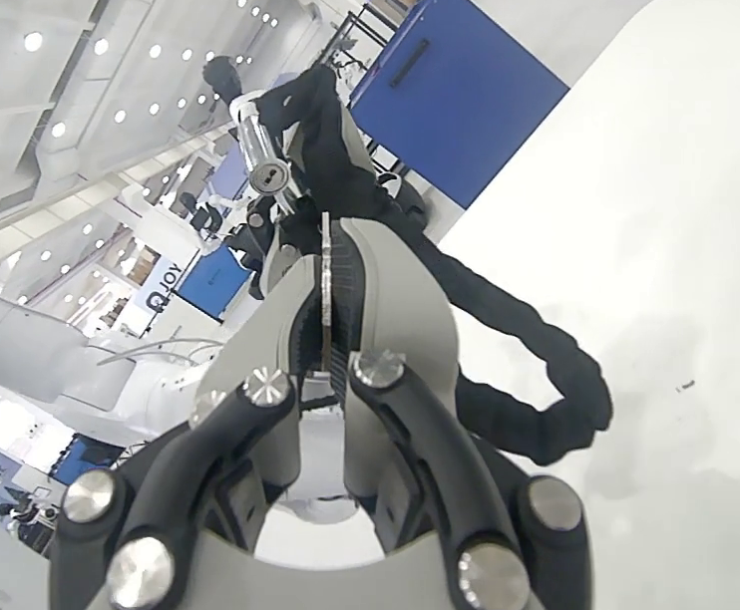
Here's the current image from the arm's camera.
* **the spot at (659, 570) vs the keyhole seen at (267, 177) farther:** the spot at (659, 570)
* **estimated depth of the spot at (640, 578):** 0.287 meters
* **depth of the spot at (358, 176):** 0.232 meters
